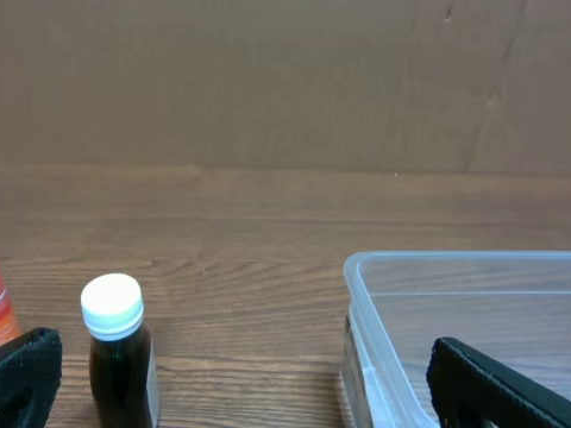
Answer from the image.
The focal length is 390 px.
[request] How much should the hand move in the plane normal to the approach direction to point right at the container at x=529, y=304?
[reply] 210 millimeters to the right; 111 millimeters down
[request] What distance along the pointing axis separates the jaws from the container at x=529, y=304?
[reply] 153 millimeters
